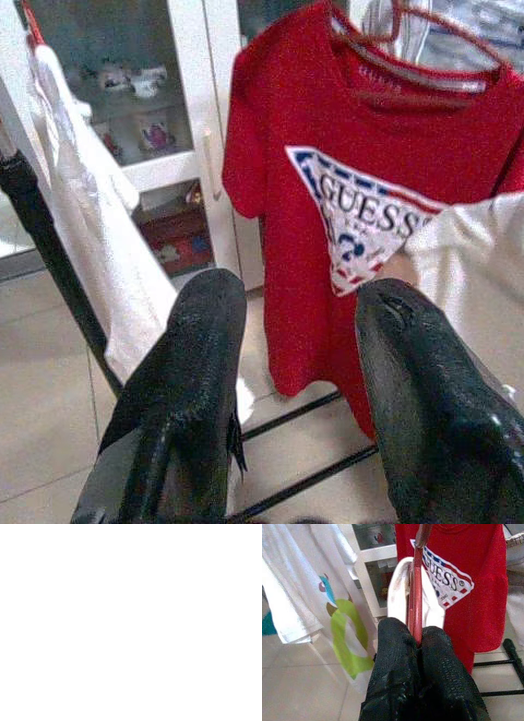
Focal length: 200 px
From where the camera sits, does the surface at (366, 579) lie nearer than the surface at (379, 629)?
No

Can you tell if the surface at (397, 533) is more than 300 millimeters away from the camera?
Yes

The surface at (486, 628) vs the surface at (405, 609): is the first one farther from the camera?
Yes

What is the distance between the camera and the surface at (306, 592)? A rough figure will do. Answer in a sentence.
The camera's distance to the surface at (306, 592) comes out to 439 millimeters.

Given 200 millimeters, is the surface at (285, 546) nearer the camera than that?
No

